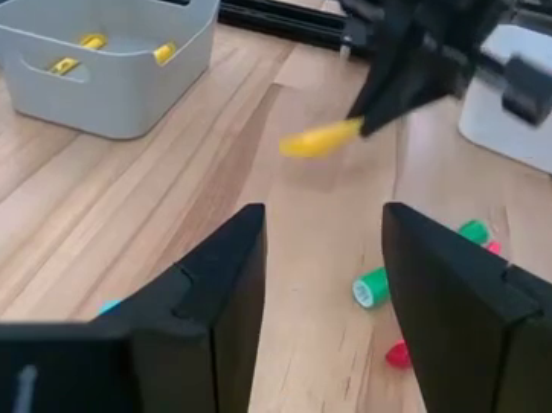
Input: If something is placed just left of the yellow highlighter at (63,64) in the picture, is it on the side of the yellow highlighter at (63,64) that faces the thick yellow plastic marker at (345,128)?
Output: No
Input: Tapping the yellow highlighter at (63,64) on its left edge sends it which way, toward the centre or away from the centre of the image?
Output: Toward the centre
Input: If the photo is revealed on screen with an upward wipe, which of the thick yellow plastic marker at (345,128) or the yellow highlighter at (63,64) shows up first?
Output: The thick yellow plastic marker
